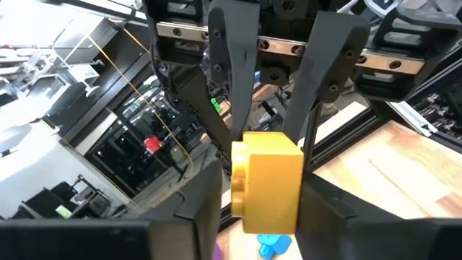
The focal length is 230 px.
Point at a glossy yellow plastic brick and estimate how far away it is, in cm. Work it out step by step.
Pixel: (267, 157)
Endpoints: (232, 182), (300, 183)
Span in the image = sqrt((300 - 232)^2 + (183 - 182)^2) = 68 px
True span ≈ 2.4 cm
Distance from the camera = focal length * true span / span in the image = 230 * 2.4 / 68 = 8.1 cm
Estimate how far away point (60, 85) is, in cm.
386.2
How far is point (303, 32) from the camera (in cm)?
14.8
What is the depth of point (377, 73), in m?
0.166
